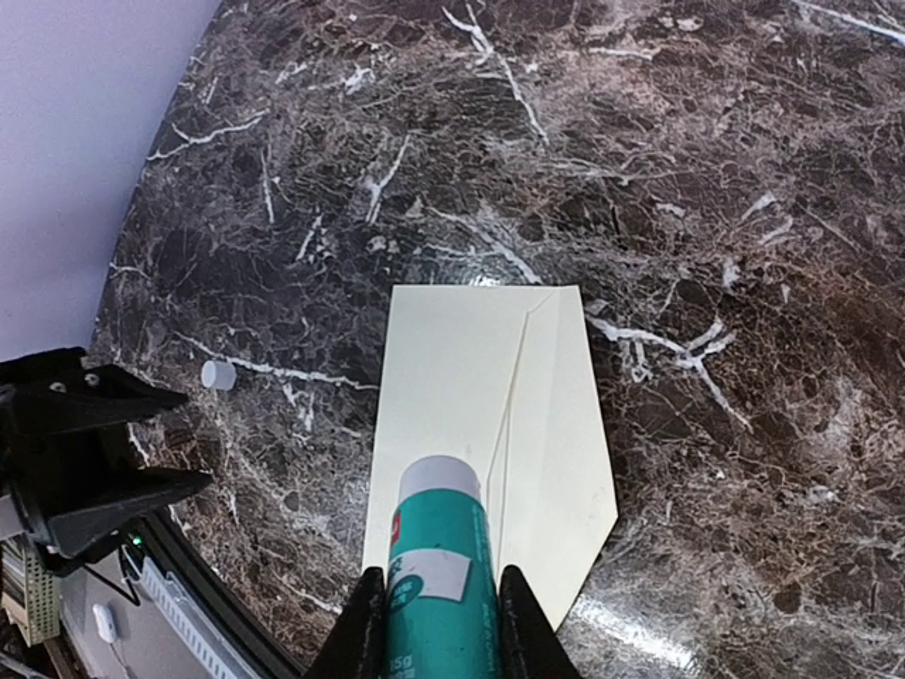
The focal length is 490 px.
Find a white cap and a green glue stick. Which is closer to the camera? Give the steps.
White cap: pixel (439, 473), depth ≈ 11.6 cm
Green glue stick: pixel (441, 600), depth ≈ 7.7 cm
Compare the depths: 7.7 < 11.6
Closer: green glue stick
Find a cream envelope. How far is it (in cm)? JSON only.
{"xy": [488, 378], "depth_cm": 27.3}
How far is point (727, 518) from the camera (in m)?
0.199
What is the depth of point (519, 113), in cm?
28.4
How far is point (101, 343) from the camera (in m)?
0.571
